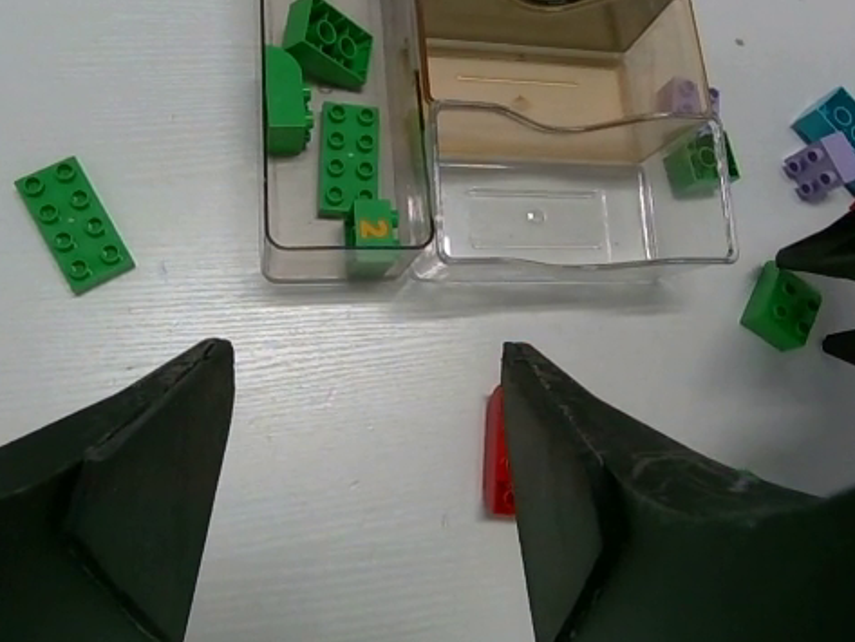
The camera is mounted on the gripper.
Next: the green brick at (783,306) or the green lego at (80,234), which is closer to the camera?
The green lego
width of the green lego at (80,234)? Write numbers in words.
Three centimetres
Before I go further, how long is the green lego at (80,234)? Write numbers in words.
Seven centimetres
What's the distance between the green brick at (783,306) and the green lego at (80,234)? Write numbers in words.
Thirty-nine centimetres
